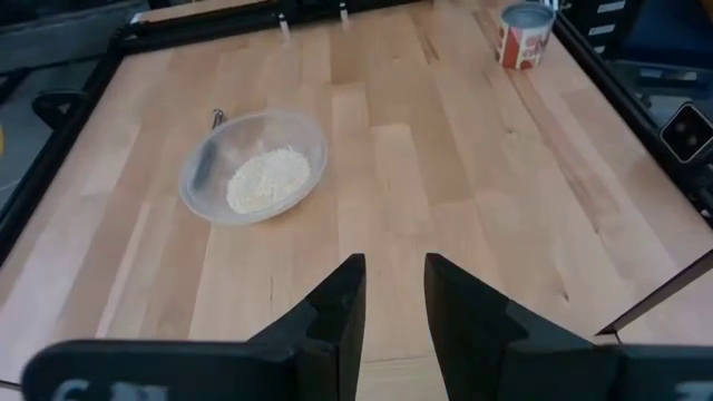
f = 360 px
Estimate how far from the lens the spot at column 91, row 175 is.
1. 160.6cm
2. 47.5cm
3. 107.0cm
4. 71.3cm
2.
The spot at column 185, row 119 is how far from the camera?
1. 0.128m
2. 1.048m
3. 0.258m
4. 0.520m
4.
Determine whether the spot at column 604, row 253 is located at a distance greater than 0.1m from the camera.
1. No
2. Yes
2.
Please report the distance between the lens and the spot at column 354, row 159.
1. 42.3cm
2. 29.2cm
1.
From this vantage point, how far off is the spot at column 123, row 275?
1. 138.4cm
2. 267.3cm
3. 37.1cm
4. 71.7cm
3.
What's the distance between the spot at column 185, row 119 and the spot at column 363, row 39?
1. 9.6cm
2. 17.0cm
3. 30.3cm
3.
